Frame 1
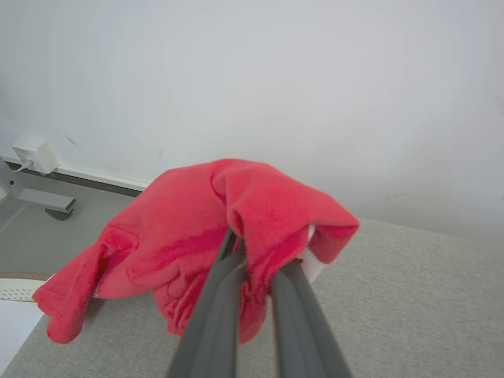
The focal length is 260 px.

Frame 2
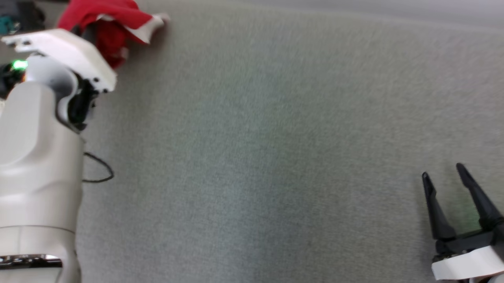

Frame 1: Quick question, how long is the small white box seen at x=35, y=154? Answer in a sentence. Along its longest axis, the small white box seen at x=35, y=154 measures 119 mm.
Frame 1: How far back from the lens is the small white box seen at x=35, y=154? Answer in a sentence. The camera sees the small white box seen at x=35, y=154 at a depth of 724 mm.
